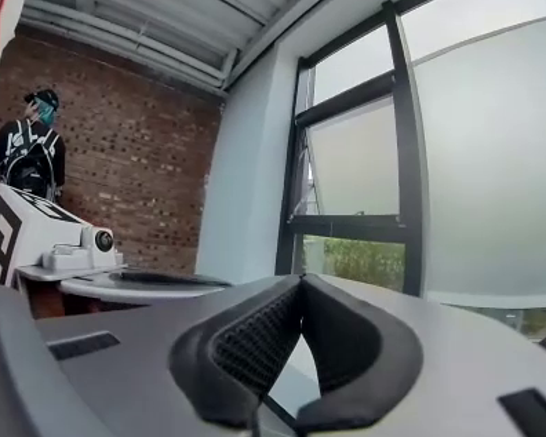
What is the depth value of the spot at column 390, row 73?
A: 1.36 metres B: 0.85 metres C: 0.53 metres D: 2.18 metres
B: 0.85 metres

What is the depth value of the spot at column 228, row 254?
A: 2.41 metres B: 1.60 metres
B: 1.60 metres

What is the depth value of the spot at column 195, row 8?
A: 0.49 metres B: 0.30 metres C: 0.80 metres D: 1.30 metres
D: 1.30 metres

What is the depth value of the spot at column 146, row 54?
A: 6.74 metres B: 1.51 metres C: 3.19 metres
B: 1.51 metres

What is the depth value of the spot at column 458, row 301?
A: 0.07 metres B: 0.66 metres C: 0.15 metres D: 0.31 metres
B: 0.66 metres

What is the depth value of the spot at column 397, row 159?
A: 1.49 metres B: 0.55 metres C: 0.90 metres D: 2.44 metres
C: 0.90 metres

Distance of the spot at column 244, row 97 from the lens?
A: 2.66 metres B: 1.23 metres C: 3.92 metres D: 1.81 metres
D: 1.81 metres

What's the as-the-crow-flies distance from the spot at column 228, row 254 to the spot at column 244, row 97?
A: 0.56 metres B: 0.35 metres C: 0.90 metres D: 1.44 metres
D: 1.44 metres

